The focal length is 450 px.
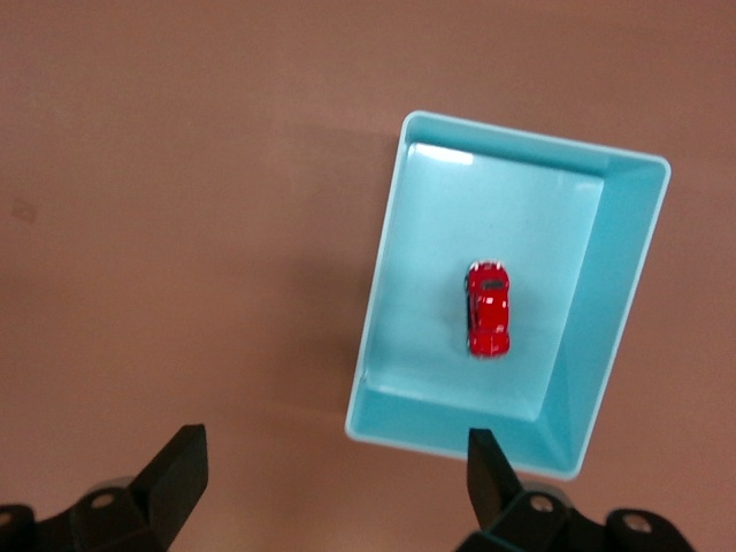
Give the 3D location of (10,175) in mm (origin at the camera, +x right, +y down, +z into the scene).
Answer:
(-419, -119, 513)

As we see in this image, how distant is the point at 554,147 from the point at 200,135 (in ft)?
1.23

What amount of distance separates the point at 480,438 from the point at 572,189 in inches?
16.71

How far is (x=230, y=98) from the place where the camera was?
487 millimetres

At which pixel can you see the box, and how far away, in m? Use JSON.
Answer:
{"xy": [621, 277], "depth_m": 0.424}

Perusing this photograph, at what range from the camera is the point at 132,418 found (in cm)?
56.3

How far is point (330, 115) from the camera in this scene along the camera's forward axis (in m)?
0.49

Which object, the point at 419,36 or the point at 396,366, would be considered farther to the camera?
the point at 396,366

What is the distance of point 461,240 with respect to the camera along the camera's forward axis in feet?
1.66

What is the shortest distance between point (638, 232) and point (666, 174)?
5.5 centimetres

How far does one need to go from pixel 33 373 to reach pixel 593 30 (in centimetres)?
76.6

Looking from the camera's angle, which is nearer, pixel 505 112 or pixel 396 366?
pixel 505 112

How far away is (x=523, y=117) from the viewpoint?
1.564 ft

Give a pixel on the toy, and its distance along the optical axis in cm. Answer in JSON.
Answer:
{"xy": [489, 306], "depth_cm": 46.3}

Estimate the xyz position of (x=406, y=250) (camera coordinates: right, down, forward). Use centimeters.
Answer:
(4.1, -3.2, 51.0)

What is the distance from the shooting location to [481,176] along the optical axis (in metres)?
0.49

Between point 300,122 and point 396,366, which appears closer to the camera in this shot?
point 300,122

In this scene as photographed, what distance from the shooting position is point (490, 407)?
0.54 m

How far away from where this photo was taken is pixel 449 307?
51.9 cm
